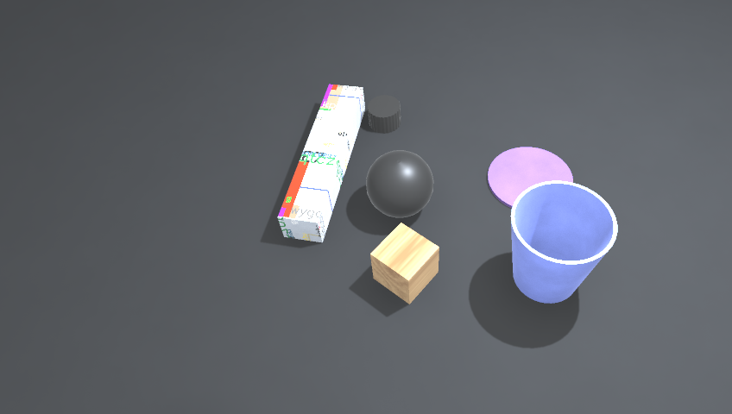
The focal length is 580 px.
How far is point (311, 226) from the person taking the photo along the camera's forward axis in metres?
0.554

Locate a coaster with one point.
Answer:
(524, 172)

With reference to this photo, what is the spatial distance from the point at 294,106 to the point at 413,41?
18.5cm

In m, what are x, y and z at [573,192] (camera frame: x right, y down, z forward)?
(0.176, -0.012, 0.488)

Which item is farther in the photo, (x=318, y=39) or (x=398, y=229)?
(x=318, y=39)

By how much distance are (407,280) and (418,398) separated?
9.6 centimetres

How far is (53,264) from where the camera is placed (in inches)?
22.99

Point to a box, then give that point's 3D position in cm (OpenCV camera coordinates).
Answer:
(323, 165), at (-4.4, -4.3, 58.9)

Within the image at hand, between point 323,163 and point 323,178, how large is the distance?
21 mm

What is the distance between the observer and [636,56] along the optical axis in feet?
2.308

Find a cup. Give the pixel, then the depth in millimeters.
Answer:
[558,235], 527 millimeters

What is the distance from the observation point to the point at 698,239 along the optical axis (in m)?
0.543

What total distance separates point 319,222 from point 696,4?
589mm

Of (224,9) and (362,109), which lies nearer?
(362,109)

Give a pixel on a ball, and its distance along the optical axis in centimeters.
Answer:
(400, 184), 53.5 centimeters

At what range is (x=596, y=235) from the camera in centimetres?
48.6

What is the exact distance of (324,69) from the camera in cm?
73.5

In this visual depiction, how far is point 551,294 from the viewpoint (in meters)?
0.496

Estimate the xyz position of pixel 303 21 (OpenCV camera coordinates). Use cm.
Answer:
(-8.7, -25.8, 80.0)

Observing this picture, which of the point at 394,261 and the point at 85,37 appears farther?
the point at 85,37

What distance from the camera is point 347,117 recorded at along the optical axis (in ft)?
2.059
